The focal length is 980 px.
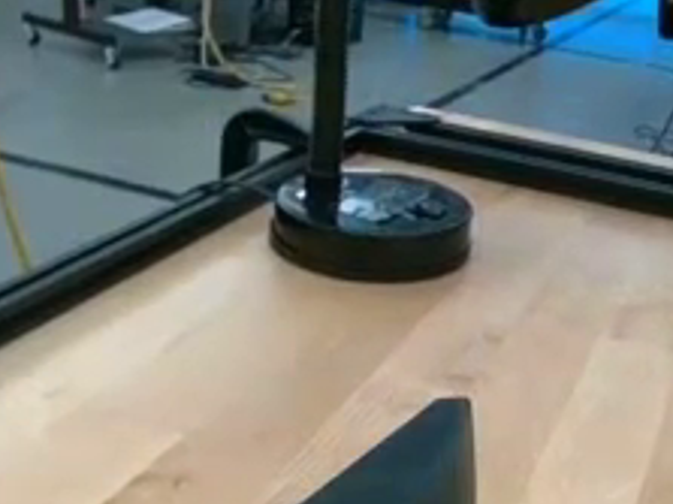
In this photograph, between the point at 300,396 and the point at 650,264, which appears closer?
the point at 300,396

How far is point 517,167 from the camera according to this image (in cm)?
77.7

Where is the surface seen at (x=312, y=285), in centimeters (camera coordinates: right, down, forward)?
(-1.1, 1.9, 58.0)

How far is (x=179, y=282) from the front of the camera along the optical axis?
57.1cm

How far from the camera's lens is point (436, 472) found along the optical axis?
0.084m

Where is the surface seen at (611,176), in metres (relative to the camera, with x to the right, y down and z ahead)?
(0.220, -0.061, 0.760)

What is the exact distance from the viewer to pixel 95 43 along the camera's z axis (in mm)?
4805

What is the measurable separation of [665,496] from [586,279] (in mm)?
227

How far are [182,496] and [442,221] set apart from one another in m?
0.272

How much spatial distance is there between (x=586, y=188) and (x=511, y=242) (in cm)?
13.1

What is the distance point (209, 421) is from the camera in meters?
0.444

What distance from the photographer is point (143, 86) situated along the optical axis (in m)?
4.355

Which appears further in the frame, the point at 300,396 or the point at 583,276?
the point at 583,276

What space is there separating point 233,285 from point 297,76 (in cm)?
411.7

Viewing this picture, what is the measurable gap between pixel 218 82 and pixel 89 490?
13.621ft

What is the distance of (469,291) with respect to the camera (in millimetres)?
581

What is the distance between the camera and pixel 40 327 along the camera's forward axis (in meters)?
0.516

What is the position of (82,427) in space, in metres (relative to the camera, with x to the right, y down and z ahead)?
(-0.102, 0.073, 0.437)

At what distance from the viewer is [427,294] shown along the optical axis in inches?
22.60

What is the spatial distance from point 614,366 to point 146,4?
488.2 cm
